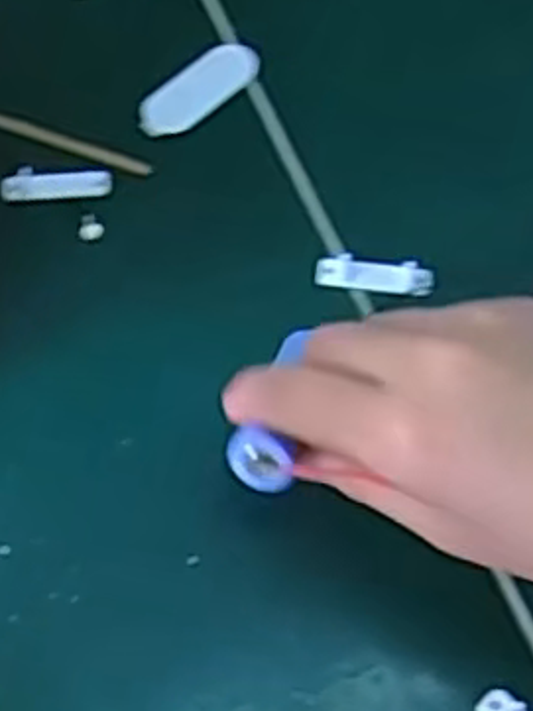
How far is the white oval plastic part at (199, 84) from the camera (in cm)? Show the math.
Edges: (143, 132), (254, 50)
True size ≈ 5.2 cm
Size in the image = √((254 − 143)² + (132 − 50)²) = 138 px
Focal length ≈ 1180 px
Depth = focal length × true size ÷ size in the image = 1180 × 5.2 ÷ 138 = 44.5 cm
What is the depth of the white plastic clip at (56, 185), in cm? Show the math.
Edges: (0, 186), (113, 182)
True size ≈ 4.2 cm
Size in the image = √((113 − 0)² + (186 − 182)²) = 113 px
Depth = focal length × true size ÷ size in the image = 1180 × 4.2 ÷ 113 = 43.9 cm
